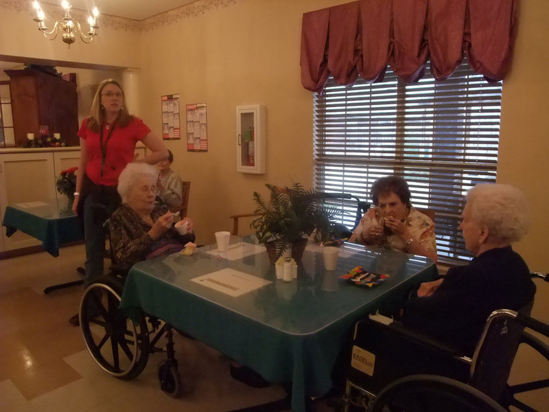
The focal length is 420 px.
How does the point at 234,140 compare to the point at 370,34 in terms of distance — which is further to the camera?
the point at 234,140

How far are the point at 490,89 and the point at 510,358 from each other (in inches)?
75.4

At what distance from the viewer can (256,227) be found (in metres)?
1.81

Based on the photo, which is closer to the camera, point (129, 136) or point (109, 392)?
point (109, 392)

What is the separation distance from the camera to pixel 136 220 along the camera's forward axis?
2225 mm

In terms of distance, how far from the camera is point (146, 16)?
495 cm

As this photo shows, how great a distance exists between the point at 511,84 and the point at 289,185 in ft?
6.27

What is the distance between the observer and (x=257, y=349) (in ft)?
4.33

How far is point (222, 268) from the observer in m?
1.86

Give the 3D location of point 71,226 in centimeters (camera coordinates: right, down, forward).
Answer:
(-144, 15, 299)

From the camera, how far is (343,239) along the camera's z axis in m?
2.38

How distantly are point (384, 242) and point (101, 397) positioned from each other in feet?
5.54

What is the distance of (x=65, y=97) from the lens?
570cm

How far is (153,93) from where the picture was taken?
519 centimetres

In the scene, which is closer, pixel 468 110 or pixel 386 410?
pixel 386 410

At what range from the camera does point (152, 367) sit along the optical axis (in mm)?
2436

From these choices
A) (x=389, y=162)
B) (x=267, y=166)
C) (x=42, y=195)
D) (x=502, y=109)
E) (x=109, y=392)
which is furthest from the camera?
(x=42, y=195)

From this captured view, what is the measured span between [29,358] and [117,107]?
1.63 meters

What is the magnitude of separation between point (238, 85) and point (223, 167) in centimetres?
86

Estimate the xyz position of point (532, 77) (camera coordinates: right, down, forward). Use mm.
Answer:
(1522, -756, 2502)

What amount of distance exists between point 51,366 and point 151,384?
2.18 feet

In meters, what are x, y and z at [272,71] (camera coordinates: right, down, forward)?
(-0.02, -1.22, 3.85)

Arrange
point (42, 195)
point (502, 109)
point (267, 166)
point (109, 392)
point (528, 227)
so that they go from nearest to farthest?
point (528, 227) → point (109, 392) → point (502, 109) → point (267, 166) → point (42, 195)
